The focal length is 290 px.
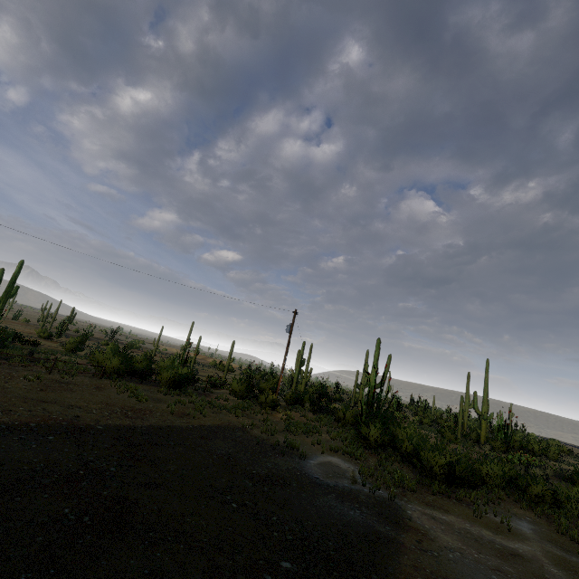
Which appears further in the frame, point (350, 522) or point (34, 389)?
point (34, 389)

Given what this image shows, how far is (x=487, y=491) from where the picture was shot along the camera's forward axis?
1405cm

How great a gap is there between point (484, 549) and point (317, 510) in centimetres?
485

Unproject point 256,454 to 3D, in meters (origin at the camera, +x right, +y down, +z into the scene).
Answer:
(-1.27, 6.35, 11.14)

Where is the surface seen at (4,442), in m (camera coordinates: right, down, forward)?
(-6.74, 3.62, 6.84)

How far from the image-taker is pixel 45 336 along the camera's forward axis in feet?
163

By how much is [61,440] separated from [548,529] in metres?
17.1

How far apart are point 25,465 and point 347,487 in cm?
918

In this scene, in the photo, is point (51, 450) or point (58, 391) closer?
point (51, 450)

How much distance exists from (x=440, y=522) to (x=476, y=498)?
5637mm

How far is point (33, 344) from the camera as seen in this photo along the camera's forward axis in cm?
3469

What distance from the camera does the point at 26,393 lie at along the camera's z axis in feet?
37.4

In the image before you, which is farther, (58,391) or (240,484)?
(58,391)

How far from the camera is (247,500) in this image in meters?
7.18

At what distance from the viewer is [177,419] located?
44.5 feet

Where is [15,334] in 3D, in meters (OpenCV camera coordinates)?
(-29.72, 4.86, 31.44)

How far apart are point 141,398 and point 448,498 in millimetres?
14576

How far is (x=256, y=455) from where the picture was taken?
1100 cm

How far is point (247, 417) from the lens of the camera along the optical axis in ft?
59.0

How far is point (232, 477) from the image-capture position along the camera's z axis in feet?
27.5

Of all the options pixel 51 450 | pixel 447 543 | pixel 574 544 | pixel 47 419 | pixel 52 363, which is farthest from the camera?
pixel 52 363

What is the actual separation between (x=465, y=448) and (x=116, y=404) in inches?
1219

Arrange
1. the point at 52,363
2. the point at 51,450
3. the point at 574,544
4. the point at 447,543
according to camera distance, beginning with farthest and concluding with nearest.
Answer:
1. the point at 52,363
2. the point at 574,544
3. the point at 447,543
4. the point at 51,450
